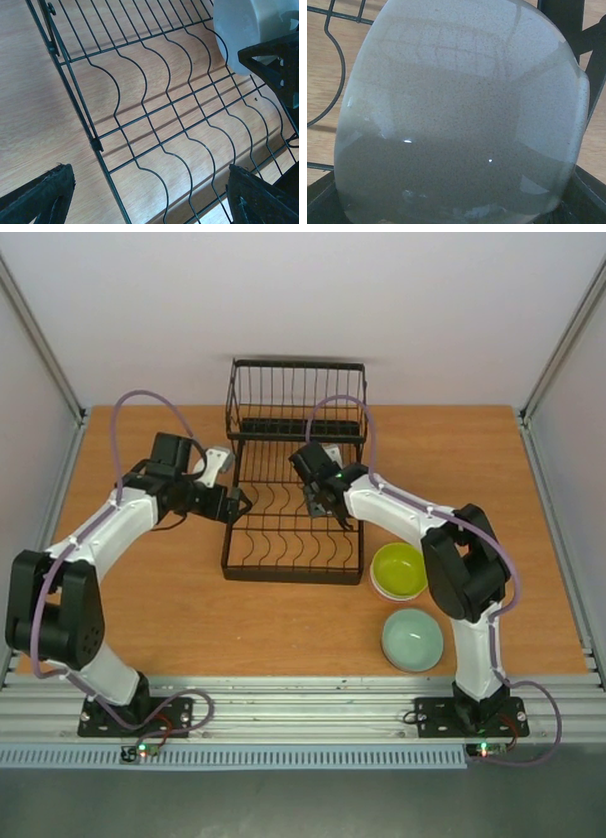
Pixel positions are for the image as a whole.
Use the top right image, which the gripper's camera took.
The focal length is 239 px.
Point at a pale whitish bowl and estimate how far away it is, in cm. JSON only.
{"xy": [465, 102], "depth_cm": 6.7}
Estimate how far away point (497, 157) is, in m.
0.066
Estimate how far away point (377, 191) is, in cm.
6.5
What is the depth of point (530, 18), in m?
0.079
